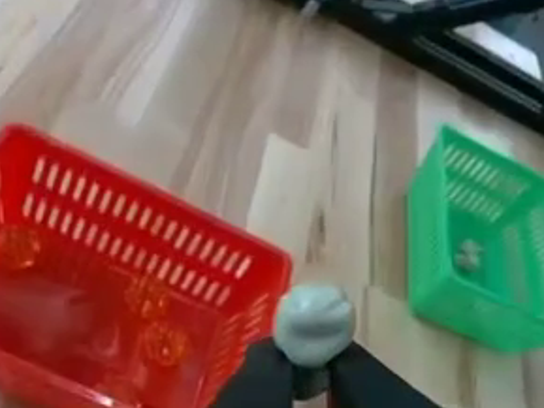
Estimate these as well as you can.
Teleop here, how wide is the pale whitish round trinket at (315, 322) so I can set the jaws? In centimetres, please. 1.3cm.
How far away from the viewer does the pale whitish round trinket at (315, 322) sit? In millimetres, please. 97mm.
